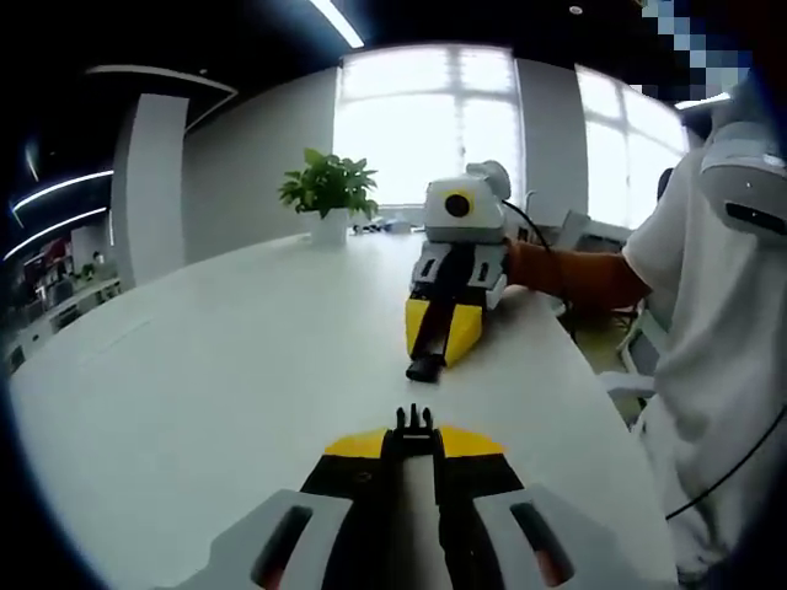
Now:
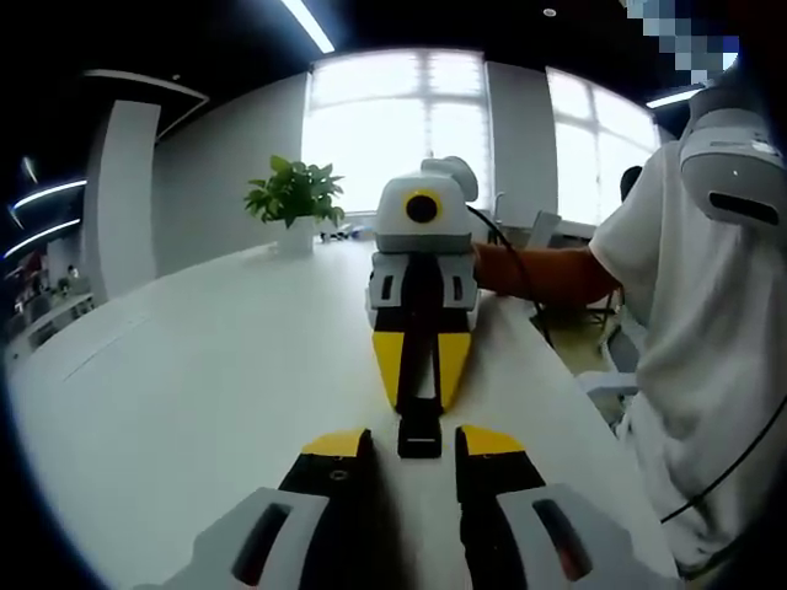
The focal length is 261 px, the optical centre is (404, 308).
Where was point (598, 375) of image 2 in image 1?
[618, 376]
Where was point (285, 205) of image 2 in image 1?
[320, 197]
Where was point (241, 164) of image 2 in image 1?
[272, 155]
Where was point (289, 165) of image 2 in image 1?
[323, 158]
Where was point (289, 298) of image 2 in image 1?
[327, 285]
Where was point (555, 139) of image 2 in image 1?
[585, 138]
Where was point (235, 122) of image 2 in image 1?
[265, 114]
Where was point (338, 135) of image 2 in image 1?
[370, 129]
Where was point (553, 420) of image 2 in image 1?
[574, 406]
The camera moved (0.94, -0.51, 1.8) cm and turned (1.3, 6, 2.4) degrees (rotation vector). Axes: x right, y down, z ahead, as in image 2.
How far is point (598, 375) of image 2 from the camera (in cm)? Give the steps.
Match in image 1: (618, 376)
Lens distortion: too large to triangulate
Depth ≈ 37.3 cm
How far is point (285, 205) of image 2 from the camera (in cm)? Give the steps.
Match in image 1: (320, 197)
Lens distortion: too large to triangulate
Depth ≈ 70.9 cm
